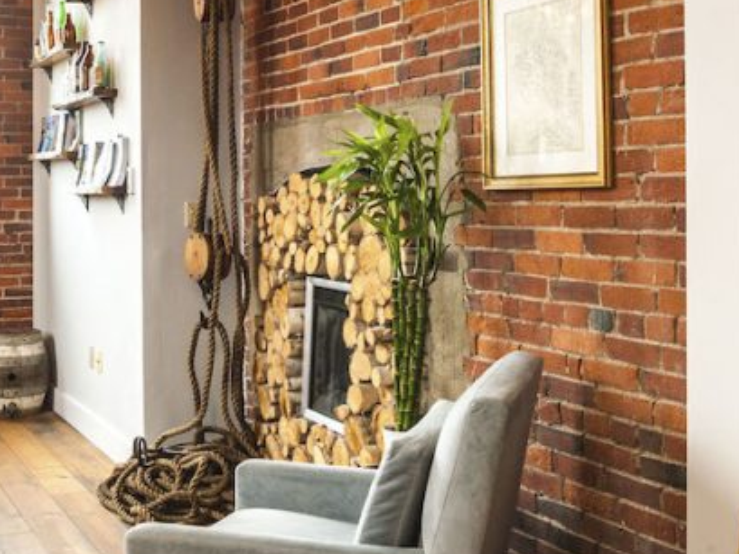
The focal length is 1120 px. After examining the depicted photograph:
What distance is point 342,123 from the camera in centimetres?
410

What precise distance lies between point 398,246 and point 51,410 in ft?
12.5

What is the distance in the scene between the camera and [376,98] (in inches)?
155

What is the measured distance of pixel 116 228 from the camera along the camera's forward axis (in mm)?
5305

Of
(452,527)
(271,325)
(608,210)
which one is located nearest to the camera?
(452,527)

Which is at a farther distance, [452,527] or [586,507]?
[586,507]

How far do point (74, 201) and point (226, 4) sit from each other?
1.72 m

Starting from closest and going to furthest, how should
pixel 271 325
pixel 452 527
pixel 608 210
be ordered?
pixel 452 527, pixel 608 210, pixel 271 325

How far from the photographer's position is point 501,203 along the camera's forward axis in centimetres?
332

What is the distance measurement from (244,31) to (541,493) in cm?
259

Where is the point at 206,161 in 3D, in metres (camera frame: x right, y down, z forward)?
(-0.73, -0.52, 4.95)

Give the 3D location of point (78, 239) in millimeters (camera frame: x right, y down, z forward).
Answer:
(-1588, -205, 5970)

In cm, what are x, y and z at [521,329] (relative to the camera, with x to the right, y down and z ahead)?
(43, 15, 328)

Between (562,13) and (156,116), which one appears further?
(156,116)

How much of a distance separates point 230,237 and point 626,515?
2480 mm

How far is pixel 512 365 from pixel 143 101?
2733 millimetres

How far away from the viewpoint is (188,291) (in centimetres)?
502

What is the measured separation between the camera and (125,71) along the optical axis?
16.6ft

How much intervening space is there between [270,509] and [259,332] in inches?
68.5

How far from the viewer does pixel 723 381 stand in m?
2.57

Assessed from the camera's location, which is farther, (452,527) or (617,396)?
(617,396)

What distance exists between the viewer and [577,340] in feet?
10.1

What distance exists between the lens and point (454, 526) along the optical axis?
7.86 feet
